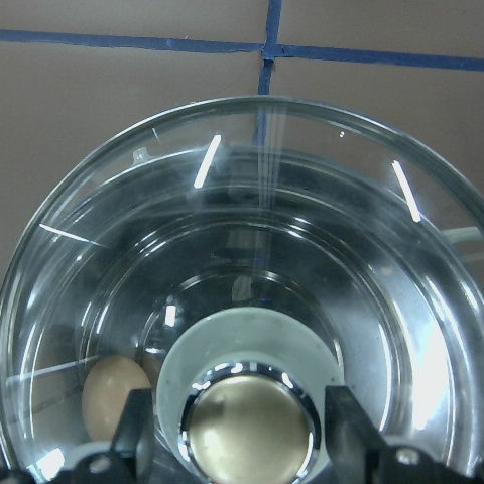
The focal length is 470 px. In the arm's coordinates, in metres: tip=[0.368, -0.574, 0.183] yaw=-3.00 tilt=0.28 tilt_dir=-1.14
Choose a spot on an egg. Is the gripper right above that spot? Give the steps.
Egg: pixel (116, 375)
Spot straight below the gripper: (237, 410)
Error right in the image ≈ -0.070 m
Error up in the image ≈ 0.000 m
Image right, in the arm's axes = (cos(yaw), sin(yaw)) = (cos(-3.00), sin(-3.00)) = (-0.990, -0.141)
Image up, in the arm's axes = (-sin(yaw), cos(yaw)) = (0.141, -0.990)
Move = error right × image right + error up × image up = -0.070 × (-0.990, -0.141) + 0.000 × (0.141, -0.990) = (0.069, 0.010) m
New position = tip + move = (0.368, -0.574) + (0.069, 0.010) = (0.437, -0.564) m
Length of the move = √(0.069² + 0.010²) = 0.070 m
Lined up (within 0.02 m)? 0.070 ≥ 0.02, so no
